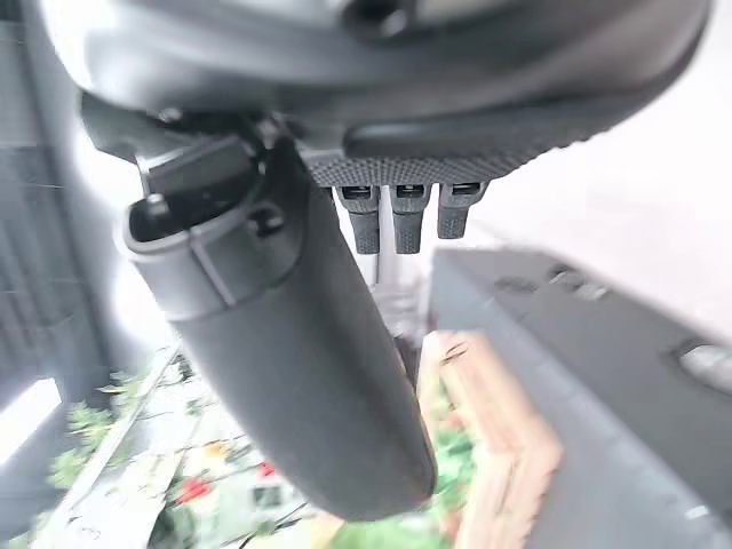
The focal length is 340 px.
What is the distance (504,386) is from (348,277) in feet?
2.501

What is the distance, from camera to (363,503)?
8.4 centimetres

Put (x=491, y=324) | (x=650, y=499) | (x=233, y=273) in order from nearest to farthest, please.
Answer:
1. (x=233, y=273)
2. (x=650, y=499)
3. (x=491, y=324)

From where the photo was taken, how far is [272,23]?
40 mm

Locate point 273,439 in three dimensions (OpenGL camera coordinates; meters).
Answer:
(-0.018, -0.031, -0.069)

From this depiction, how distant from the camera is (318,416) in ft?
0.220

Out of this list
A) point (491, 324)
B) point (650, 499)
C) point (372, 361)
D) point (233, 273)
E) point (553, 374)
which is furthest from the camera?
point (491, 324)

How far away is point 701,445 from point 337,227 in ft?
2.015

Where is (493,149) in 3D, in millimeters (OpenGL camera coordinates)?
(23, 24, -61)

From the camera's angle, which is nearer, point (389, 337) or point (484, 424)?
point (389, 337)

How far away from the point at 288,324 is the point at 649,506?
0.589 m

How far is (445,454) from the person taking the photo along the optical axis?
881 mm

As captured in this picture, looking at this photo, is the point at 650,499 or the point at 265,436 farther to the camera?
the point at 650,499

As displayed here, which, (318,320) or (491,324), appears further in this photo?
(491,324)

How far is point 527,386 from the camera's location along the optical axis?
0.677 m

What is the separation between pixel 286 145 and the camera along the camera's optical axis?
57mm

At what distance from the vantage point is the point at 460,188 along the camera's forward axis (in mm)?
117

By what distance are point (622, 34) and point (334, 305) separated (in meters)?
0.055

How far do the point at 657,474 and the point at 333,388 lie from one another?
21.53 inches

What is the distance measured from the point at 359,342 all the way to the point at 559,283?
100.8cm

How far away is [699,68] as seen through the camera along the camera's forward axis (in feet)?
2.281

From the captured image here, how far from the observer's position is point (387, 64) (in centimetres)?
4.3

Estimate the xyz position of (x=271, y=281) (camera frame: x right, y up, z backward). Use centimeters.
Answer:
(-1.4, 0.0, -5.4)
